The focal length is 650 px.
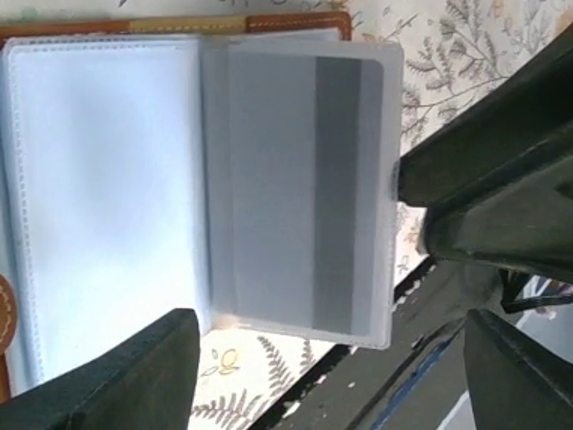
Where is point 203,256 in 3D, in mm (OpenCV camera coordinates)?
(-26, 13, 208)

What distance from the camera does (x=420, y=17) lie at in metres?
0.284

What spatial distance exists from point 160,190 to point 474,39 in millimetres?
207

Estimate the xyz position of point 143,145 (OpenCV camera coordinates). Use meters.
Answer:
(-0.038, -0.019, 0.181)

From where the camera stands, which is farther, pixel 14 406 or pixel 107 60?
pixel 107 60

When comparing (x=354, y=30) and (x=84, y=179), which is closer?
(x=84, y=179)

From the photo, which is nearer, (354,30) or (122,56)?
(122,56)

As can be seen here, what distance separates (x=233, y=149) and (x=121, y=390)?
10.9 cm

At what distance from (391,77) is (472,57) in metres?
0.181

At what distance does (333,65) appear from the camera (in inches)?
6.65

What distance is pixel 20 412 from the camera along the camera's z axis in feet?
0.284

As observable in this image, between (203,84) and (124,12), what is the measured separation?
0.029 meters

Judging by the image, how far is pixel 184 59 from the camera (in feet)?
0.609

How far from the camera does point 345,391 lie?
311mm

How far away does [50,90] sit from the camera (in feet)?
0.517

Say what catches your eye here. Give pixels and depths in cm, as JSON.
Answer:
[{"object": "grey card", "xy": [304, 188], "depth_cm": 18.8}]

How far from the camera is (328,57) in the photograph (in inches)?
6.66

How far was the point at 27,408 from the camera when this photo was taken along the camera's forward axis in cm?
8.8
